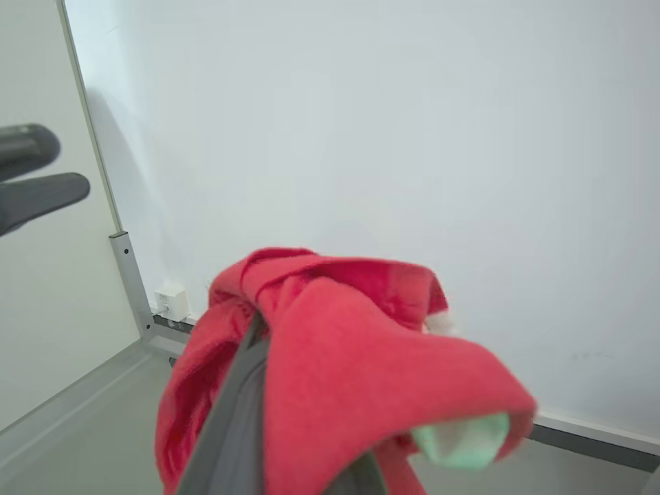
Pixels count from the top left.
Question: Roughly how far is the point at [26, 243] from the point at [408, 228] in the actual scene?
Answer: 74 centimetres

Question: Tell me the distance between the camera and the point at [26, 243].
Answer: 59 centimetres

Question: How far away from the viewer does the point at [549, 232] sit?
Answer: 54 centimetres

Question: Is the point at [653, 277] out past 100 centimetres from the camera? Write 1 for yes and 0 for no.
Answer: 0

